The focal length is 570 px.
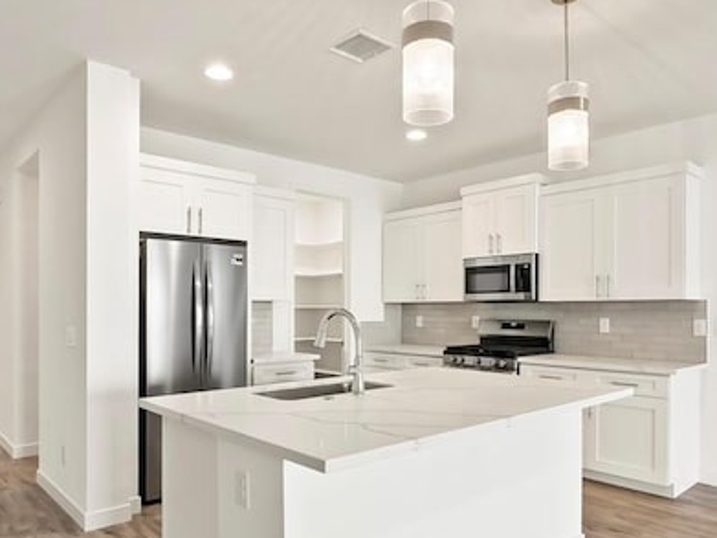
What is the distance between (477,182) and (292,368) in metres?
2.64

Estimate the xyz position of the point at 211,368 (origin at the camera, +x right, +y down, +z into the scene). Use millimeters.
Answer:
(-981, 668, 3797)

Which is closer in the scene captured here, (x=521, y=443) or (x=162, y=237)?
(x=521, y=443)

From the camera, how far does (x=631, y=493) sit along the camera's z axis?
384cm

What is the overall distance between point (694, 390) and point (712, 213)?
4.13 feet

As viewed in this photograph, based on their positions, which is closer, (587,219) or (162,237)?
(162,237)

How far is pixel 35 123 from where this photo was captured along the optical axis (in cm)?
420

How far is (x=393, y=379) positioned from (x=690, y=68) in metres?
2.48

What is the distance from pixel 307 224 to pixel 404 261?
1.46 meters

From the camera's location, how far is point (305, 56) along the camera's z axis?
10.6ft

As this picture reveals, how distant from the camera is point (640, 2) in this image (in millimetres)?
2641

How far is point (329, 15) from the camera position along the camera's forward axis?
2782 mm

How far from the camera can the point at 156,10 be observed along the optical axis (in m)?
2.74

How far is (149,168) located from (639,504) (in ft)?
12.8

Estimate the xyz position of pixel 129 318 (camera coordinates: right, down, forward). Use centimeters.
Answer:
(-135, 30, 336)

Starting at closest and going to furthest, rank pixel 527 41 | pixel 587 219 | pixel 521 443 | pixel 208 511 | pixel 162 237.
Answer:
1. pixel 208 511
2. pixel 521 443
3. pixel 527 41
4. pixel 162 237
5. pixel 587 219

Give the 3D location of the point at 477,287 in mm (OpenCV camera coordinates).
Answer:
(1072, 176, 5171)

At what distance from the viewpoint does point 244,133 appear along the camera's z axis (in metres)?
4.61

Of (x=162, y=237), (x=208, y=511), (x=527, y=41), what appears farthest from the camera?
(x=162, y=237)

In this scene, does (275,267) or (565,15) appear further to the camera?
(275,267)

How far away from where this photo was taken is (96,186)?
3.30 metres

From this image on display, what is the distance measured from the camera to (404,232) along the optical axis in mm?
6026

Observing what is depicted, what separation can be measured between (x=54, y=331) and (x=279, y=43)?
7.55ft
